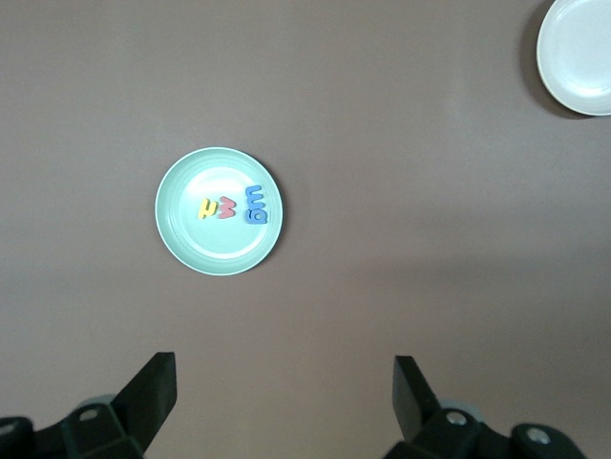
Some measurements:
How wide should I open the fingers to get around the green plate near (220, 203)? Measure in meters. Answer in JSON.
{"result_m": 0.198}

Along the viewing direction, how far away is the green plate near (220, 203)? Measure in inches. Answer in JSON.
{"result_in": 23.3}

